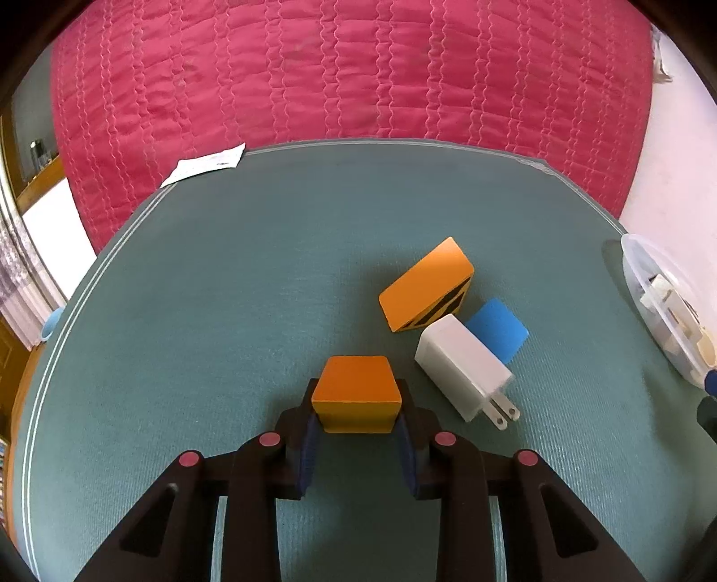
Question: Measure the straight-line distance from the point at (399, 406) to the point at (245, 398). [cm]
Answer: About 8.1 cm.

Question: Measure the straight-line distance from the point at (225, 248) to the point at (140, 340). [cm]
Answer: About 10.5 cm.

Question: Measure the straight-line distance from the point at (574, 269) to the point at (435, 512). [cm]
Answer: About 23.5 cm.

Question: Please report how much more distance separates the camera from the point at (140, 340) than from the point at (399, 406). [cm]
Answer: About 5.4 cm further away.

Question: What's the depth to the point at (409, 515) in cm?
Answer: About 9.3 cm.

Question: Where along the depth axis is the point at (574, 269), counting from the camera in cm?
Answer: The point at (574, 269) sits about 19.9 cm away.

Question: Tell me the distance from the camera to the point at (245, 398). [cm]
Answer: Close to 12.8 cm.

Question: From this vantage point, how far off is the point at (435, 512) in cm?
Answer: 9.3 cm from the camera.

